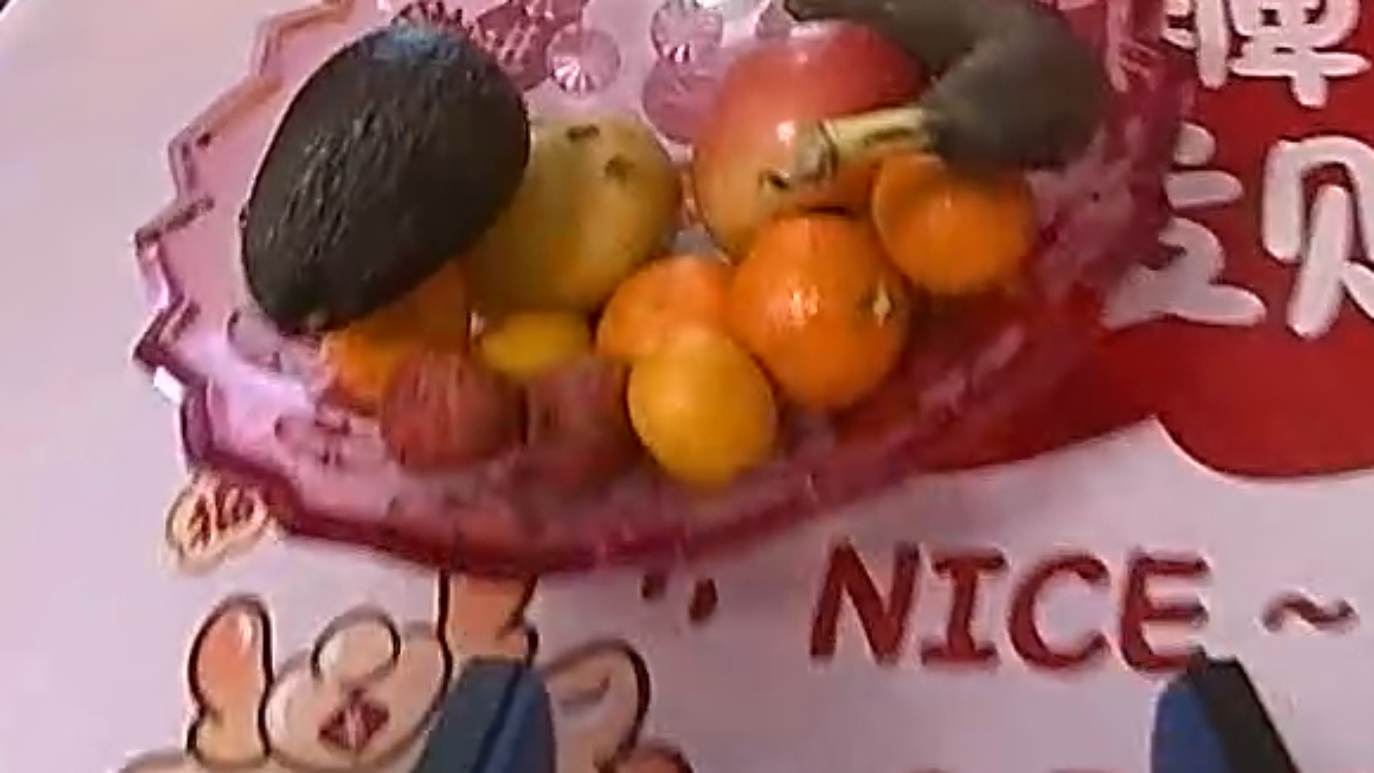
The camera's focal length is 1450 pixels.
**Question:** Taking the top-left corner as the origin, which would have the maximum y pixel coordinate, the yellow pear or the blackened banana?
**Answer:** the yellow pear

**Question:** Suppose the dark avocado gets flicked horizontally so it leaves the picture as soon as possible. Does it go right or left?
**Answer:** left

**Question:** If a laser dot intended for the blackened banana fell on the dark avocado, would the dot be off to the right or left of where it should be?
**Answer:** left

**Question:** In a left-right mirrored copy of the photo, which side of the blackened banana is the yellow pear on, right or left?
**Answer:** right

